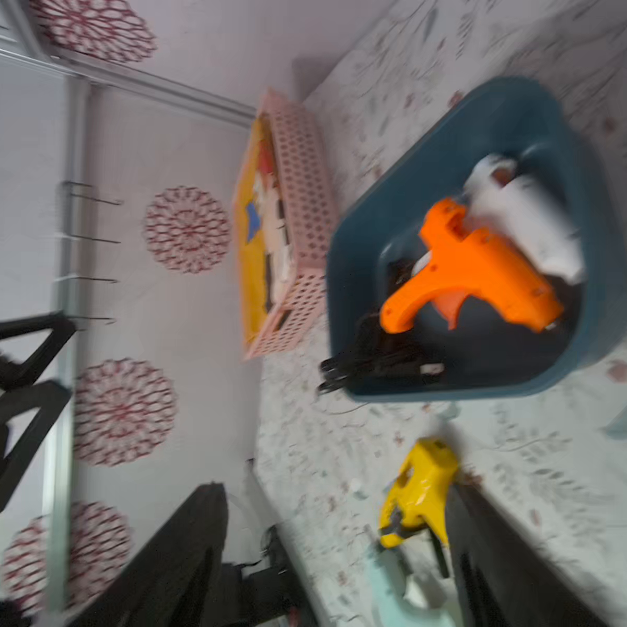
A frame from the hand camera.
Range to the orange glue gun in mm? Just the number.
225
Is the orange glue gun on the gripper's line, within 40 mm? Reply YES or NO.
NO
